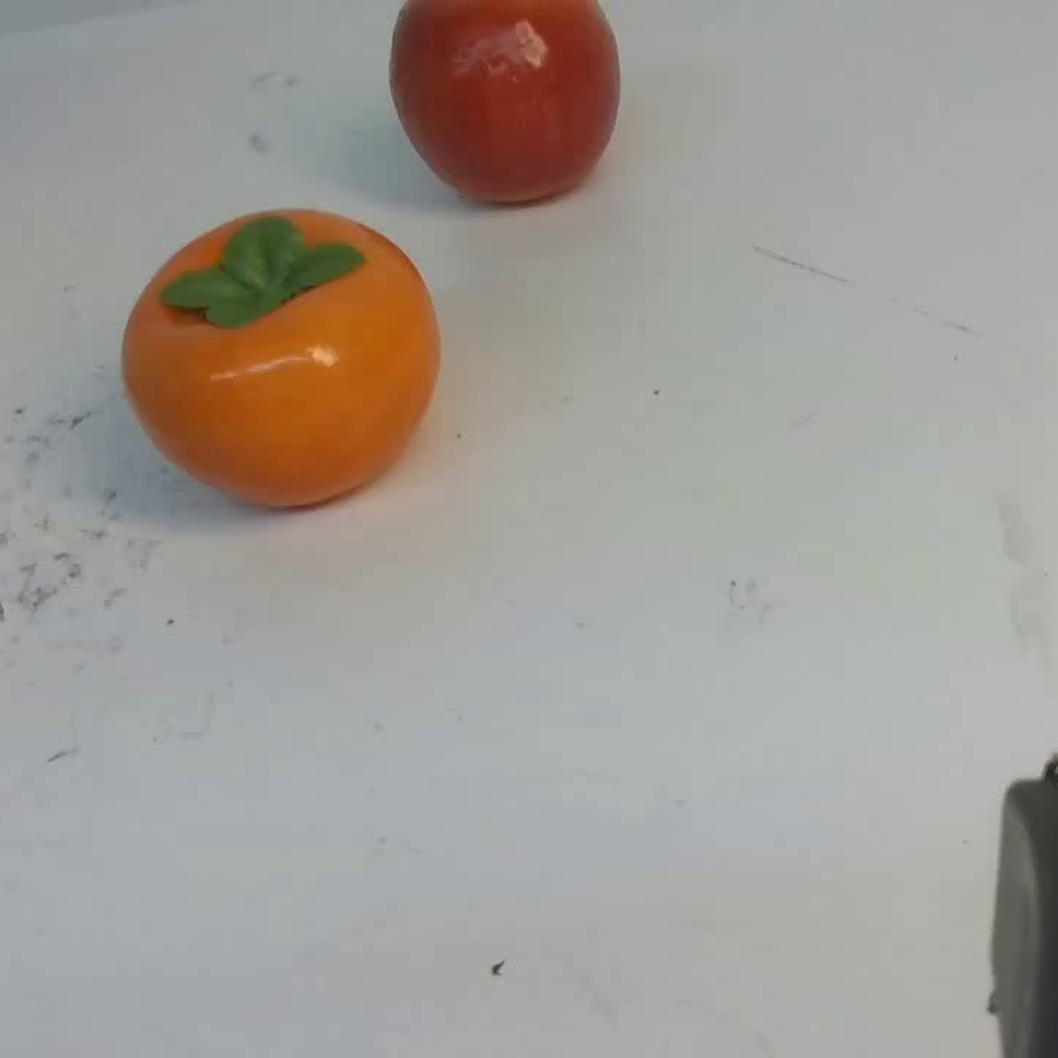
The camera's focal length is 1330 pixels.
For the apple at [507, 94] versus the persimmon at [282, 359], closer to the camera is the persimmon.
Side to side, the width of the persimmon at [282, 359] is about 8.2 cm.
